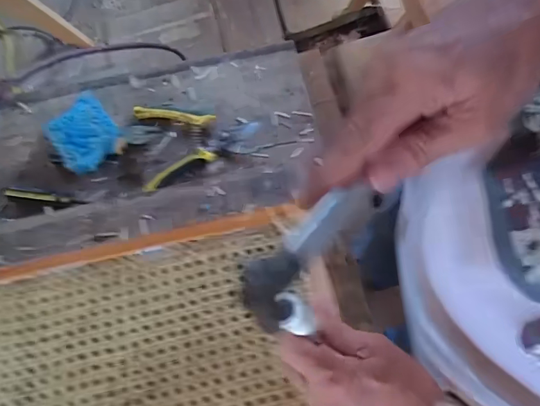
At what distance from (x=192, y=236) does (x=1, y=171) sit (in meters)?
0.345

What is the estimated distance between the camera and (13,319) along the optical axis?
492mm

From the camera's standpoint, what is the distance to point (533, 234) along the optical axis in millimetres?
251

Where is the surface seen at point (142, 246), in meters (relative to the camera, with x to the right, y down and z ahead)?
(-0.145, 0.049, 0.519)

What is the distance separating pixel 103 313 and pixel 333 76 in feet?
4.134

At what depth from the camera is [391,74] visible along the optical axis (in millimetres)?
240

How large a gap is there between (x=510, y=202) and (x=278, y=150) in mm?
430

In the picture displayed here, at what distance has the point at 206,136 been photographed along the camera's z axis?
0.671 m

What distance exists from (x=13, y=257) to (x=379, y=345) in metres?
0.437

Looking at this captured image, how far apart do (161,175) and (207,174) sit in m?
0.064

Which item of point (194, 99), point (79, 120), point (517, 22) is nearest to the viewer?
point (517, 22)

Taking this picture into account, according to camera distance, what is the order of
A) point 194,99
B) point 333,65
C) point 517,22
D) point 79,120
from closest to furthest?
point 517,22
point 79,120
point 194,99
point 333,65

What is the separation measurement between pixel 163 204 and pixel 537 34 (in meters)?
0.434

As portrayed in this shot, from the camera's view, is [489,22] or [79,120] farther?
[79,120]

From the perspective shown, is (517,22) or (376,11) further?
(376,11)

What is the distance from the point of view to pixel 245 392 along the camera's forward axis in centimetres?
45.8

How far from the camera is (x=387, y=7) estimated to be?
1.530m

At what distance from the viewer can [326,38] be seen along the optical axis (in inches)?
66.31

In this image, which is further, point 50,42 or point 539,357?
point 50,42

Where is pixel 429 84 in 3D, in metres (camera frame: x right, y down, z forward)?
(0.082, -0.061, 0.234)

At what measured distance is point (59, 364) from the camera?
0.472m

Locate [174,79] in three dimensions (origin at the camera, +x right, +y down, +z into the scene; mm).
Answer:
(-149, -192, 709)

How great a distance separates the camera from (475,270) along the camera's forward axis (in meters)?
0.298
